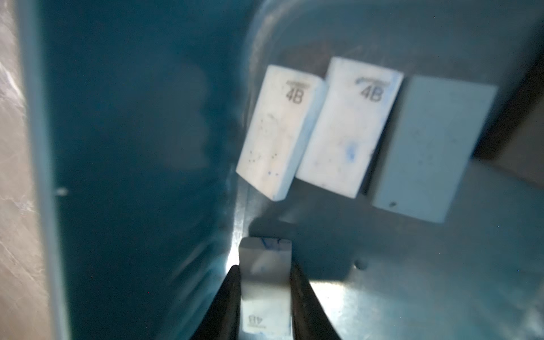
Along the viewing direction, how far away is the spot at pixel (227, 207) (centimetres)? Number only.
9.6

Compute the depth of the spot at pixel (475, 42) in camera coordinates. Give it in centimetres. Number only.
6.4

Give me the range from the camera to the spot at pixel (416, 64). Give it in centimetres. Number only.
6.9

